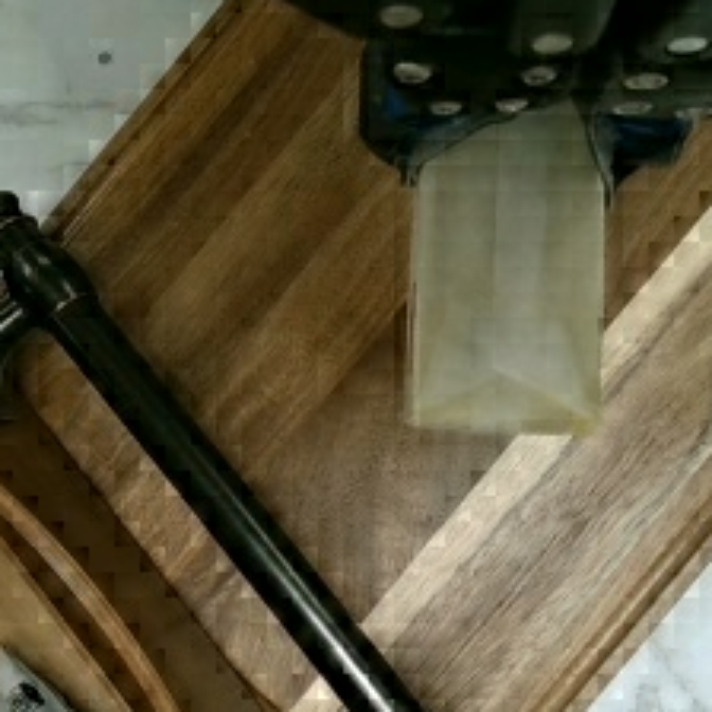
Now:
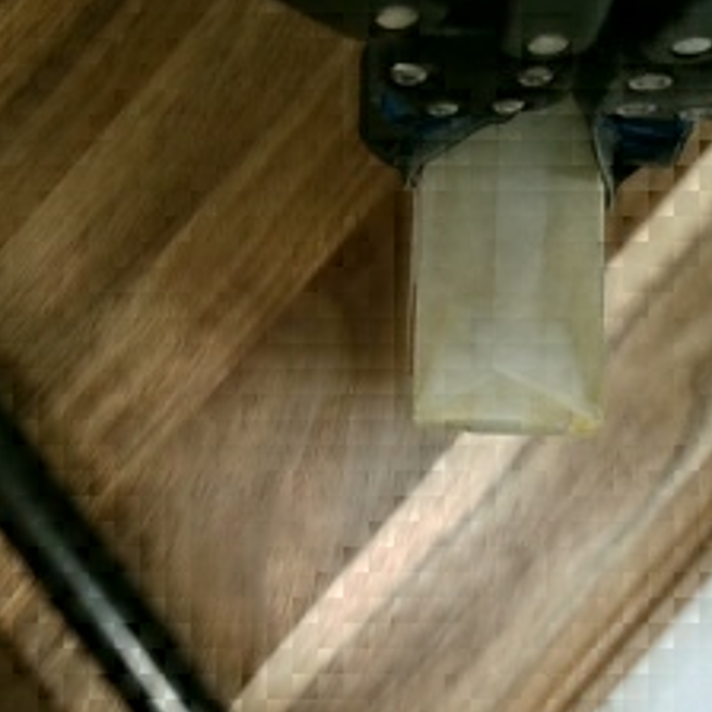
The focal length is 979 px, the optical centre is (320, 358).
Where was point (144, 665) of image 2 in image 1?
[296, 583]
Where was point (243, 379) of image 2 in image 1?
[349, 388]
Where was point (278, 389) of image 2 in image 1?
[377, 393]
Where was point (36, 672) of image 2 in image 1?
[197, 615]
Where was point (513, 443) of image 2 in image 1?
[566, 430]
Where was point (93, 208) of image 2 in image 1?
[231, 260]
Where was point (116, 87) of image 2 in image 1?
[245, 168]
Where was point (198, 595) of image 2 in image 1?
[320, 557]
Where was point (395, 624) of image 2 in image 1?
[478, 577]
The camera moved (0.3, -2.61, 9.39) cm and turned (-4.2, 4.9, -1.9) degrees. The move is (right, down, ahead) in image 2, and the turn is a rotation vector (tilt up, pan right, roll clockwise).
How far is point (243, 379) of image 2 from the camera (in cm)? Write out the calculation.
In image 1: (349, 388)
Lens distortion: small
Corrected for the turn = (349, 388) rotated by (4.2, -4.9, 1.9) degrees = (265, 316)
Disparity in y = 316 - 379 = -63 px
Pixels from centre = 316 - 358 = -42 px
Depth = (focal length * move down - pixels from centre * move ahead) / disparity = (979 * (-2.61) - (-42) * 9.39) / (-63) = (-2555.19 - (-394.38)) / (-63) = -2160.81 / (-63) = 34.3 cm
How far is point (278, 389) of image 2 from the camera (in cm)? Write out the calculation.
In image 1: (377, 393)
Lens distortion: small
Corrected for the turn = (377, 393) rotated by (4.2, -4.9, 1.9) degrees = (293, 322)
Disparity in y = 322 - 389 = -67 px
Pixels from centre = 322 - 358 = -36 px
Depth = (focal length * move down - pixels from centre * move ahead) / disparity = (979 * (-2.61) - (-36) * 9.39) / (-67) = (-2555.19 - (-338.04)) / (-67) = -2217.15 / (-67) = 33.1 cm
